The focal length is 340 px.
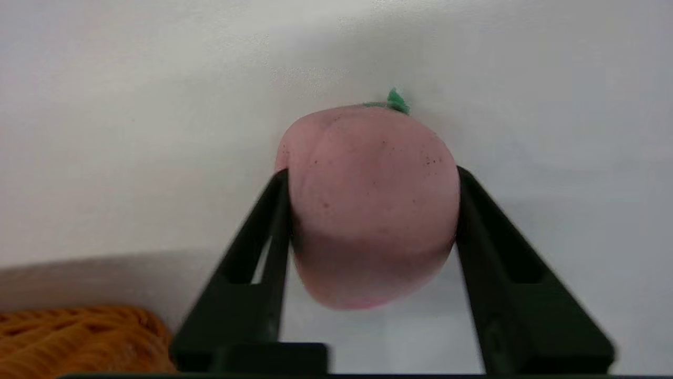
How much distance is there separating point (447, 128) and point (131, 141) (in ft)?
0.507

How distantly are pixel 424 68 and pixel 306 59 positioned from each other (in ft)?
0.175

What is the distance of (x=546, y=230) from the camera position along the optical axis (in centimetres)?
17.3

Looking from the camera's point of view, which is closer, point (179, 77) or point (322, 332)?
point (179, 77)

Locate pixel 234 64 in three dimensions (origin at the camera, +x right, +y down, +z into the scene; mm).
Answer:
(-48, -59, 158)

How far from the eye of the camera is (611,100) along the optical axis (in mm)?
151

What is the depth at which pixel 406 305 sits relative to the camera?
0.633 ft

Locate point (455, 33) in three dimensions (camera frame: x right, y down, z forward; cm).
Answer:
(5.2, -6.9, 14.7)

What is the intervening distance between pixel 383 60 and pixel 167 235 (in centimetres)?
14.2

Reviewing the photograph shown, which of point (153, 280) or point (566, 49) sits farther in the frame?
point (153, 280)

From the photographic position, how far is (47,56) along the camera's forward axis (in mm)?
158

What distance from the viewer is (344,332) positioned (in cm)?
20.1

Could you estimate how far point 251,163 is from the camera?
17.0cm

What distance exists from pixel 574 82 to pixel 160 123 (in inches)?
7.62

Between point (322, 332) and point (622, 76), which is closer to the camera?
point (622, 76)

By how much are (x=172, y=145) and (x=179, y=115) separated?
15mm

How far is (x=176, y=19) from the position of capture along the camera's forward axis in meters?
0.153

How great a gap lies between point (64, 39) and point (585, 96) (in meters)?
0.239

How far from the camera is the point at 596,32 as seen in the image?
14.3cm

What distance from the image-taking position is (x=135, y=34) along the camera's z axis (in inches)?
6.04

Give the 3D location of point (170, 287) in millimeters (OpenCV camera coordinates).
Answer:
(-94, 54, 191)
